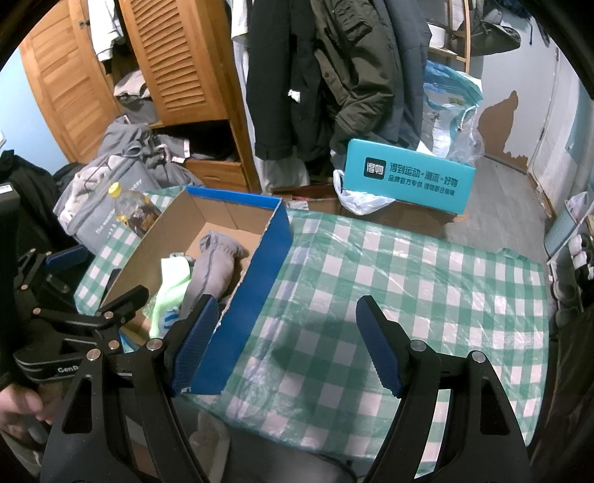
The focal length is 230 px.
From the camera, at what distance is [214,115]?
0.717 metres

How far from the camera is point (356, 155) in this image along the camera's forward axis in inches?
20.10

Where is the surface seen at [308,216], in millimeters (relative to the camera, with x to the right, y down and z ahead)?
(42, -48, 454)

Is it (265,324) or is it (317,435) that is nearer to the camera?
(317,435)

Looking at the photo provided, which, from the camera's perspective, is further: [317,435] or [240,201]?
[240,201]

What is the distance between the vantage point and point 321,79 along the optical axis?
485 millimetres

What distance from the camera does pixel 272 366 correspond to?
298 mm

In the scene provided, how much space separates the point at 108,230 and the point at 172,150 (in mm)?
578

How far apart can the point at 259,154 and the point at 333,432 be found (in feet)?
2.266

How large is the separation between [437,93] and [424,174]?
21.6cm

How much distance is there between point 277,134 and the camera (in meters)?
0.595

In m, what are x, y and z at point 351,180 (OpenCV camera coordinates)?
(0.162, -0.151, 0.550)

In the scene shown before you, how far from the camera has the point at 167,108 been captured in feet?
2.454

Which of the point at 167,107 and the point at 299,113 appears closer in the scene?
the point at 299,113

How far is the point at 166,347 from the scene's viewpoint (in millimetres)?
73

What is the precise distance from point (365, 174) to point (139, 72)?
3.792ft

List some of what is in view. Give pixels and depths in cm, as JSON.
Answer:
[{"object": "teal box", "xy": [408, 182], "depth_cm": 49.4}]

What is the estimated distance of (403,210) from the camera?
1.843 ft
